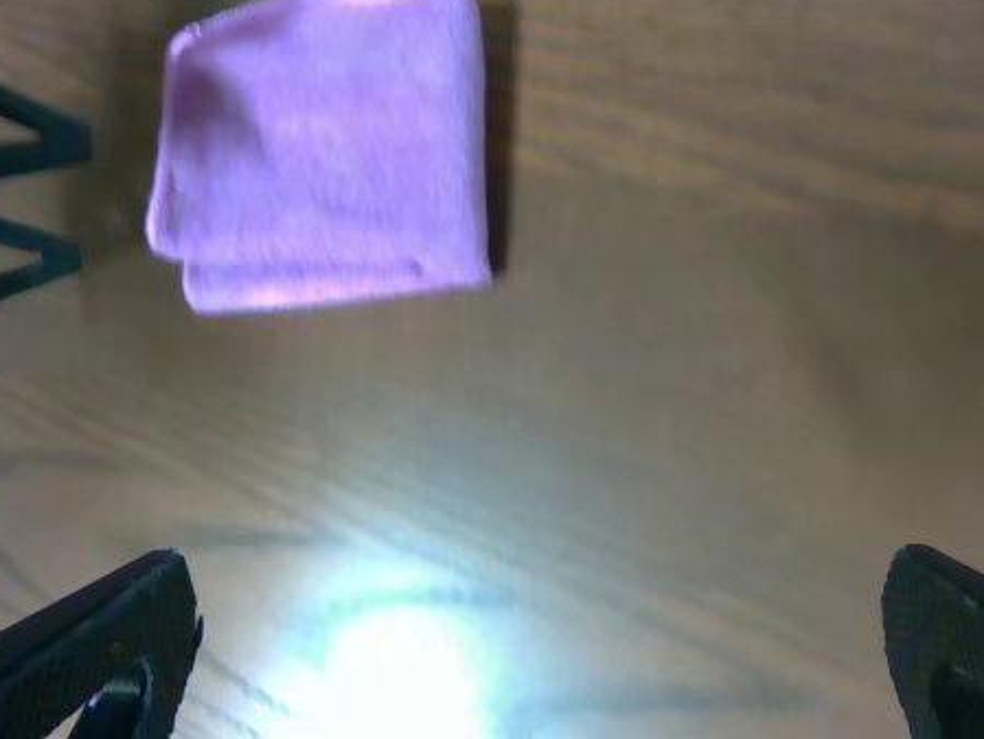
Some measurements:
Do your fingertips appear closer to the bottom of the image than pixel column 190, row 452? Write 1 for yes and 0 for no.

1

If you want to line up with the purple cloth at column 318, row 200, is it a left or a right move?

Left

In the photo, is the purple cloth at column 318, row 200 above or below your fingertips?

Above

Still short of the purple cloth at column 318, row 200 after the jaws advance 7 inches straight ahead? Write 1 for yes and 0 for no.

1

